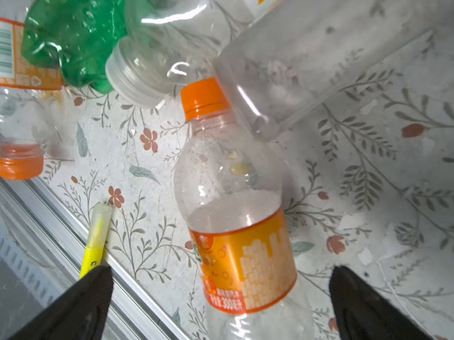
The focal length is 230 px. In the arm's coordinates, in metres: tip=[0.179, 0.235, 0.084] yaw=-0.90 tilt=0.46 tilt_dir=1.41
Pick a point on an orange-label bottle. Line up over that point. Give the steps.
Orange-label bottle: pixel (245, 258)
Where the gripper would land: (230, 257)
Gap right in the image ≈ 0.007 m
Gap up in the image ≈ -0.001 m
Image right, in the arm's axes = (cos(yaw), sin(yaw)) = (cos(-0.90), sin(-0.90)) = (0.622, -0.783)
Image up, in the arm's axes = (-sin(yaw), cos(yaw)) = (0.783, 0.622)
Move = gap right · image right + gap up · image up = 0.007 · (0.622, -0.783) + (-0.001) · (0.783, 0.622) = (0.004, -0.006) m
Goal = tip + move = (0.179, 0.235) + (0.004, -0.006) = (0.183, 0.229) m
Distance to move = √(0.004² + (-0.006)²) = 0.007 m
Lined up before the move (within 0.02 m)? 0.007 < 0.02, so yes
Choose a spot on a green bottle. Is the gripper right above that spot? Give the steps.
Green bottle: pixel (74, 24)
Where the gripper would land: (230, 257)
Gap right in the image ≈ -0.099 m
Gap up in the image ≈ 0.113 m
Image right, in the arm's axes = (cos(yaw), sin(yaw)) = (cos(-0.90), sin(-0.90)) = (0.622, -0.783)
Image up, in the arm's axes = (-sin(yaw), cos(yaw)) = (0.783, 0.622)
Move = gap right · image right + gap up · image up = -0.099 · (0.622, -0.783) + 0.113 · (0.783, 0.622) = (0.027, 0.148) m
Goal = tip + move = (0.179, 0.235) + (0.027, 0.148) = (0.206, 0.383) m
Distance to move = √(0.027² + 0.148²) = 0.150 m
Lined up (within 0.02 m)? 0.150 ≥ 0.02, so no
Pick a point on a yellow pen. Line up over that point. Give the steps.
Yellow pen: pixel (102, 214)
Where the gripper would land: (230, 257)
Gap right in the image ≈ -0.131 m
Gap up in the image ≈ -0.016 m, ignoring height (the point only appears above the landing spot because of the viewpoint)
Image right, in the arm's axes = (cos(yaw), sin(yaw)) = (cos(-0.90), sin(-0.90)) = (0.622, -0.783)
Image up, in the arm's axes = (-sin(yaw), cos(yaw)) = (0.783, 0.622)
Move = gap right · image right + gap up · image up = -0.131 · (0.622, -0.783) + (-0.016) · (0.783, 0.622) = (-0.094, 0.093) m
Goal = tip + move = (0.179, 0.235) + (-0.094, 0.093) = (0.085, 0.328) m
Distance to move = √((-0.094)² + 0.093²) = 0.132 m
Lined up before the move (within 0.02 m)? 0.132 ≥ 0.02, so no
